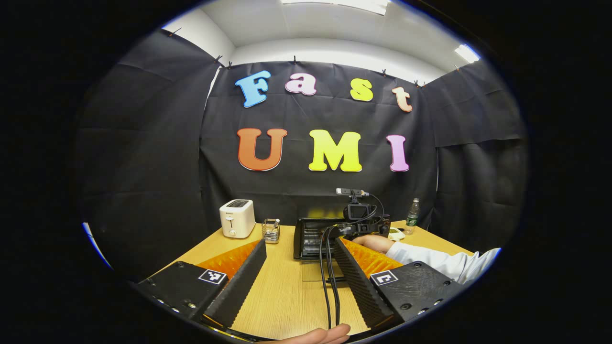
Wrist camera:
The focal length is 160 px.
Of point <387, 232> and point <362, 120>, the more remote from the camera is point <362, 120>.
Of point <413, 169> and point <187, 123>, the more remote from the camera is point <413, 169>.
The segment joining point <387, 232> and point <413, 169> has a length of 767 mm.
Looking through the camera, point <280, 166> is about 853 mm away.
The scene depth at point <339, 148> is 885 mm.
Going straight from point <339, 148> to point <187, 123> covers 921 mm.
